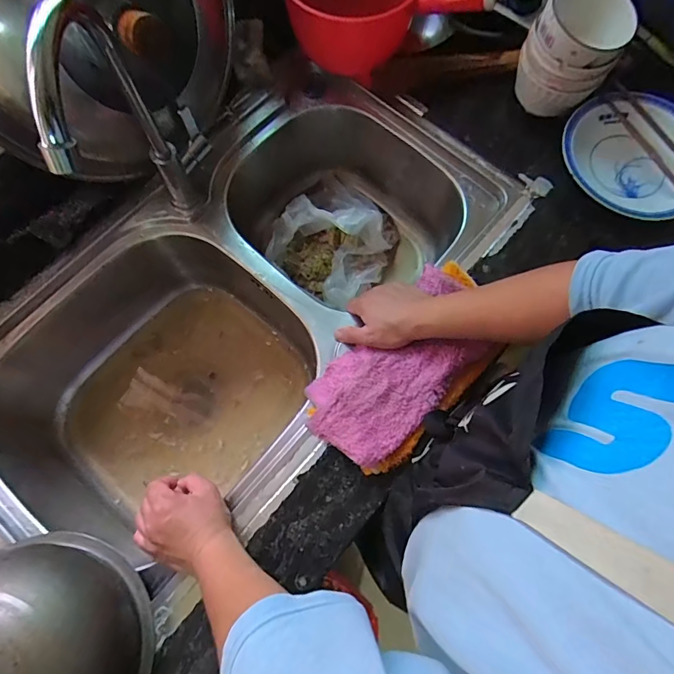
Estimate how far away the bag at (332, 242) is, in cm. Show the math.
Opposite edges: (285, 206), (382, 278)
True size: about 20.2 cm
Apparent size = sqrt((382 - 285)^2 + (278 - 206)^2) = 121 px
Focal length: about 430 px
Distance from the camera = focal length * true size / apparent size = 430 * 20.2 / 121 = 71.8 cm
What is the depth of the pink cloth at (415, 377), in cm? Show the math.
Opposite edges: (472, 279), (320, 439)
True size: about 26.7 cm
Apparent size = sqrt((472 - 320)^2 + (439 - 279)^2) = 221 px
Distance from the camera = focal length * true size / apparent size = 430 * 26.7 / 221 = 52.0 cm
